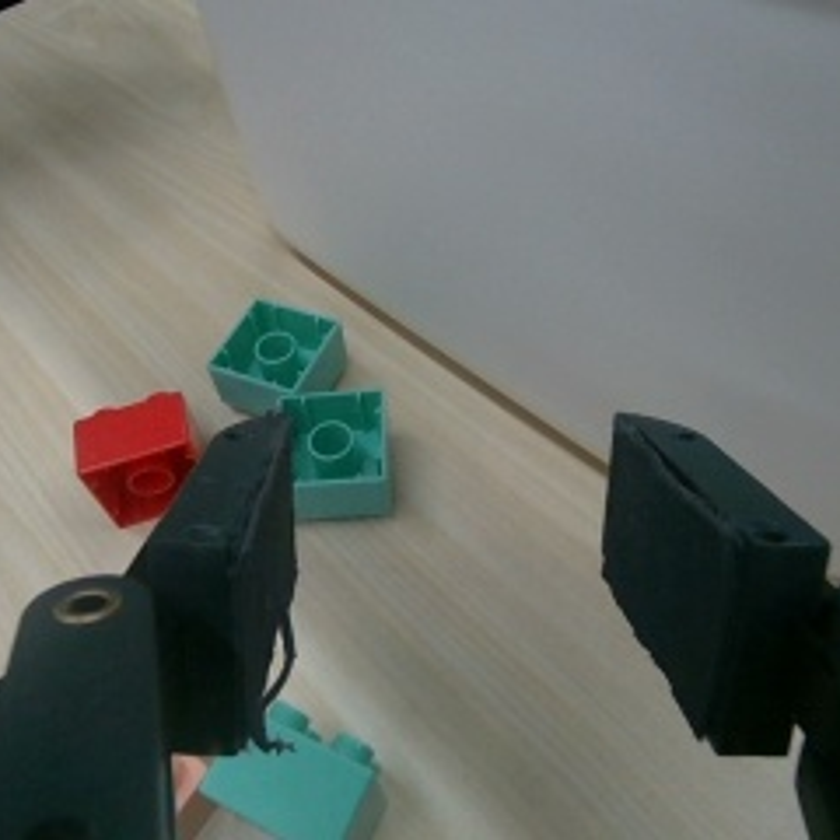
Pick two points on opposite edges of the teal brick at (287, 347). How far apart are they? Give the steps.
Actual size ≈ 4.2 cm
Edge pixels: (211, 375), (340, 329)
Size in the image = √((340 − 211)² + (375 − 329)²) = 137 px
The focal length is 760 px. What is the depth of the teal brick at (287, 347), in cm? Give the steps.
Distance from the camera = focal length × actual size / size in the image = 760 × 4.2 / 137 = 23.3 cm
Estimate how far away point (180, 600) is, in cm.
7.2
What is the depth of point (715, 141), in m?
0.12
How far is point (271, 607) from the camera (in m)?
0.08
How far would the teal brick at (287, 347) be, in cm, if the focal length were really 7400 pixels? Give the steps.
Distance from the camera = focal length × actual size / size in the image = 7400 × 4.2 / 137 = 226.9 cm
